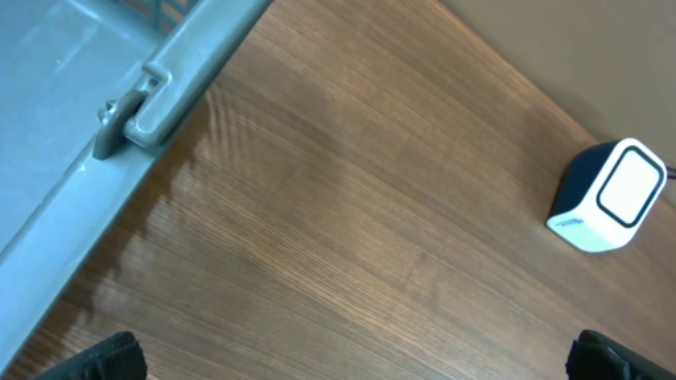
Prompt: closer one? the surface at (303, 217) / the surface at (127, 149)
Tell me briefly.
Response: The surface at (127, 149), by the look of it.

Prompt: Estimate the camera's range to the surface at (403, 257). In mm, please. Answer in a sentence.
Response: Its depth is about 451 mm.

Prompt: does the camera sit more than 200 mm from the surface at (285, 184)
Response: Yep.

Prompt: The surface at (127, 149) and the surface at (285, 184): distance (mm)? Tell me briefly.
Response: Roughly 294 mm.

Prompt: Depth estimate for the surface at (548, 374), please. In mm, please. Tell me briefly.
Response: 488 mm or so.

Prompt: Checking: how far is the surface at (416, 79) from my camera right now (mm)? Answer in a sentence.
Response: The camera is 495 mm from the surface at (416, 79).

